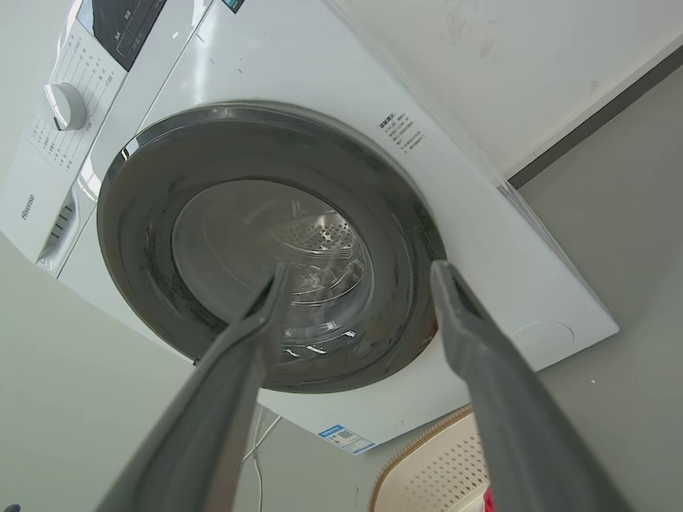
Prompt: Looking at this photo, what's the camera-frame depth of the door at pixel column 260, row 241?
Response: About 57.0 centimetres.

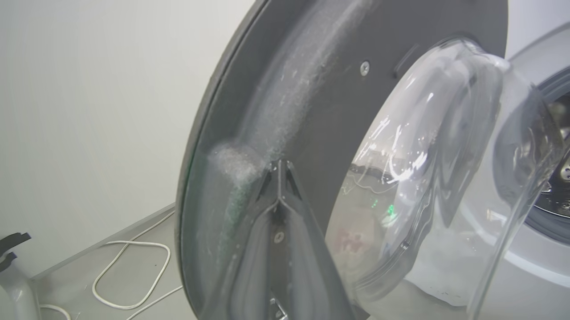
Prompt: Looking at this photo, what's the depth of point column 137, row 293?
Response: About 62.9 centimetres.

